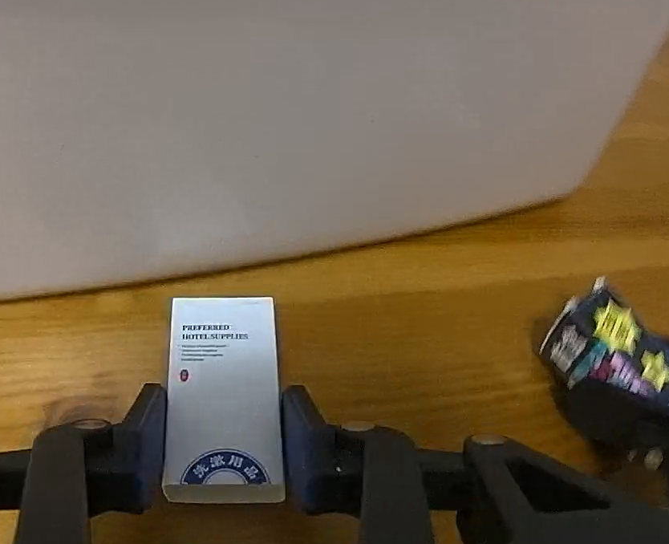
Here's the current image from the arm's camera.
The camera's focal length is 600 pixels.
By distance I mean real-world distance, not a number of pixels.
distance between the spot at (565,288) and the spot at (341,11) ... 14.7 centimetres
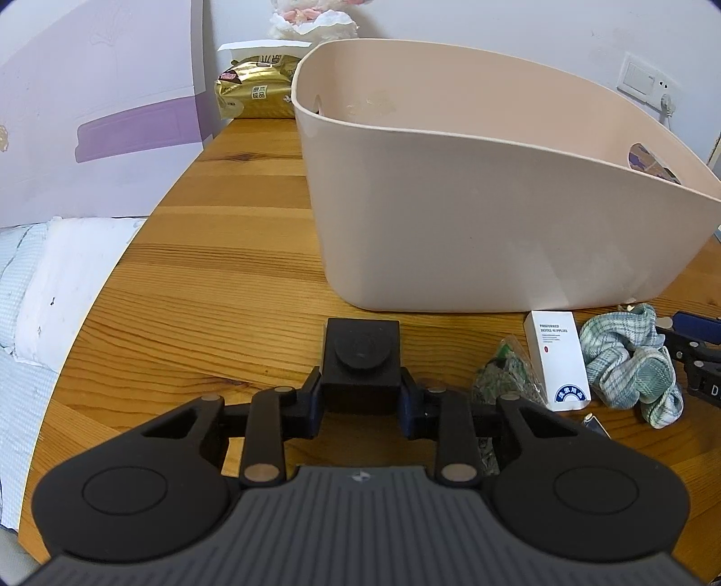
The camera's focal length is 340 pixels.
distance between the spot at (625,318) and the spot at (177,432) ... 23.2 centimetres
